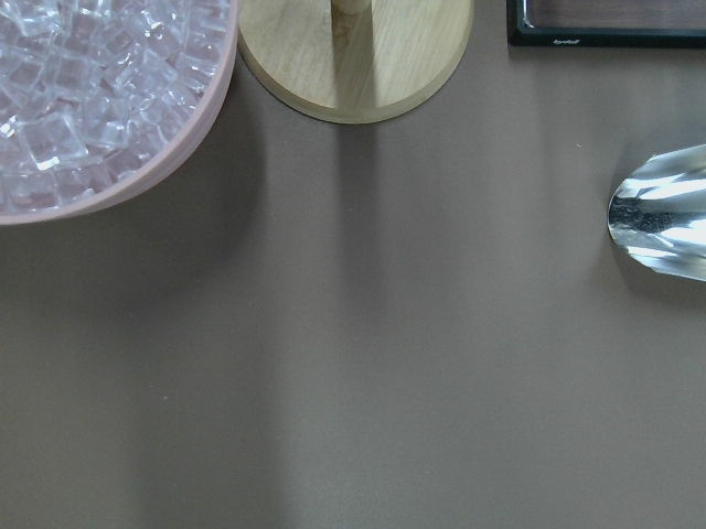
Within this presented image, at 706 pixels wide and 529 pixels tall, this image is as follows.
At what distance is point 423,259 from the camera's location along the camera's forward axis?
1.044 ft

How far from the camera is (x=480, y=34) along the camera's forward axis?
0.33 meters

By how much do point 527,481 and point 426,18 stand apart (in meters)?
0.29

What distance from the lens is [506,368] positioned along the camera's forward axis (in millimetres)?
318

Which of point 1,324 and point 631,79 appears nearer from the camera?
point 1,324

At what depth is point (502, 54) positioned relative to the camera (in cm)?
32.6

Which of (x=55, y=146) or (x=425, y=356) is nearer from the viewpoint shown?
(x=55, y=146)

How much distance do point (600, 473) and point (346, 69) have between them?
0.29 meters

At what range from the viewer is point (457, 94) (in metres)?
0.32

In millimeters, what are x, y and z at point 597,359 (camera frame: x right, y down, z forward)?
(153, 61, 321)

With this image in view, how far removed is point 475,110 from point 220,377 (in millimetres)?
230

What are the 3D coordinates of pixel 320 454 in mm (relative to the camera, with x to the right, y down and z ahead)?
(-21, 117, 311)

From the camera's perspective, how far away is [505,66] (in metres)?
0.33

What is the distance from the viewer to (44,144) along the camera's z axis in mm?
248

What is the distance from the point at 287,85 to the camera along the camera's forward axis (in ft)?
1.01

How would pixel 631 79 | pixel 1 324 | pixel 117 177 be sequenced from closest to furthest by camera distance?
pixel 117 177 → pixel 1 324 → pixel 631 79

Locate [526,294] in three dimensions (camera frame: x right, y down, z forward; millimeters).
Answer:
(108, 20, 320)

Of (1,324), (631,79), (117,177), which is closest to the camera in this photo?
(117,177)

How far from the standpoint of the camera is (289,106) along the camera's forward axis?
12.48 inches

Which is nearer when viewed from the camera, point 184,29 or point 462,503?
point 184,29

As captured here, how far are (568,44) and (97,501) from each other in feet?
1.33

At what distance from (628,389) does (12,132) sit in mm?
381

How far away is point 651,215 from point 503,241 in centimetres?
9.0
